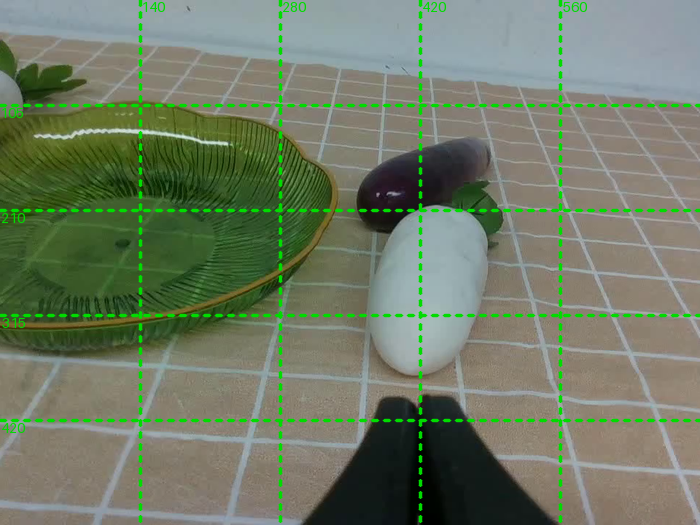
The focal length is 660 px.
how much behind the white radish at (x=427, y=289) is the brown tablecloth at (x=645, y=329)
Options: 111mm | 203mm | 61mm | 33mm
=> 61mm
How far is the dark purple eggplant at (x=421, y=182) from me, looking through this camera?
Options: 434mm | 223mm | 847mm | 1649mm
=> 434mm
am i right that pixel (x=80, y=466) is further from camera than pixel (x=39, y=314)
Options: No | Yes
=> No
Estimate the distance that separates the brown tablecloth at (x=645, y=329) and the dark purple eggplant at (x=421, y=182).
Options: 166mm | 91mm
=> 166mm
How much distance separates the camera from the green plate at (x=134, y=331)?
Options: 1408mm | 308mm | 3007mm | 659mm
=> 308mm
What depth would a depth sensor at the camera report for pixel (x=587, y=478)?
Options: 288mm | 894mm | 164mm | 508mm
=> 288mm
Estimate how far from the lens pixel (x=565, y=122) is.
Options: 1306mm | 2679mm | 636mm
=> 636mm
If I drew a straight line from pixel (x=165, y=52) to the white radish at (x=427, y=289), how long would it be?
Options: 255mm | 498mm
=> 498mm
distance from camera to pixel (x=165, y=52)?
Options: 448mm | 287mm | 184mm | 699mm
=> 699mm
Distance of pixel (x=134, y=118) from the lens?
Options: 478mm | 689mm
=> 478mm
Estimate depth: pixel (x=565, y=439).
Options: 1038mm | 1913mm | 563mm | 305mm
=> 305mm
